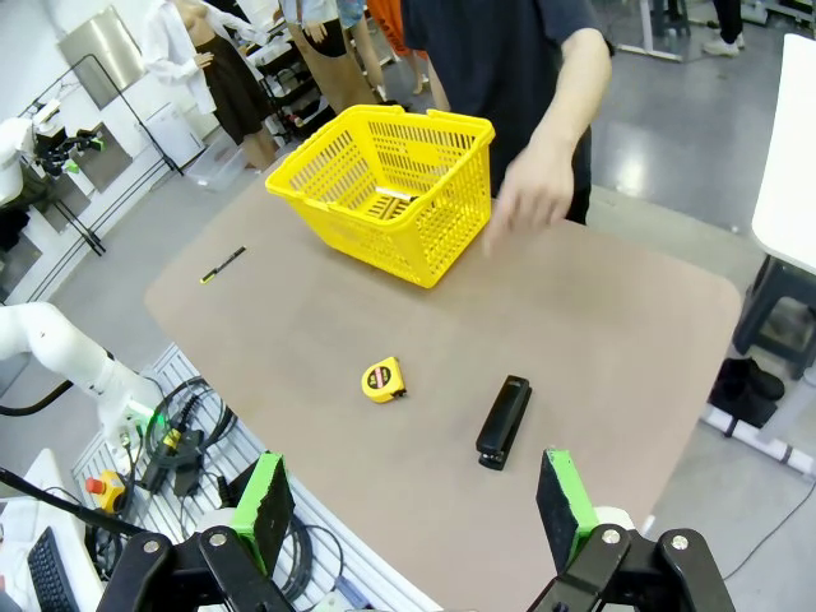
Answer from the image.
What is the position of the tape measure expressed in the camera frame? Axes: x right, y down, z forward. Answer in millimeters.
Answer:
(-35, 97, 656)
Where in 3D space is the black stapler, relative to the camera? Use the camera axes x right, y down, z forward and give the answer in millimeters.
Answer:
(107, 143, 539)
